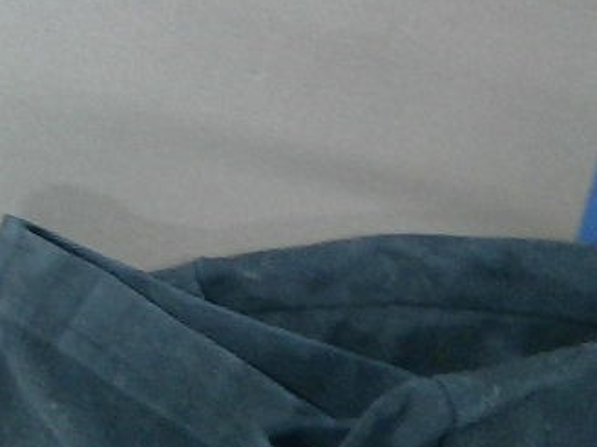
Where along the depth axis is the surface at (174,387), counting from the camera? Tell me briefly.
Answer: From where the picture was taken, the surface at (174,387) is about 20.6cm away.
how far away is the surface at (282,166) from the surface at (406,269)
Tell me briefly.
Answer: The distance of the surface at (406,269) from the surface at (282,166) is about 4.0cm.
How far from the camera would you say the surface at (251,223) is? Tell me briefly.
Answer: Looking through the camera, the surface at (251,223) is about 22.2cm away.
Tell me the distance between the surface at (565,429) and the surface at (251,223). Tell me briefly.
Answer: The Euclidean distance from the surface at (565,429) to the surface at (251,223) measures 8.7cm.
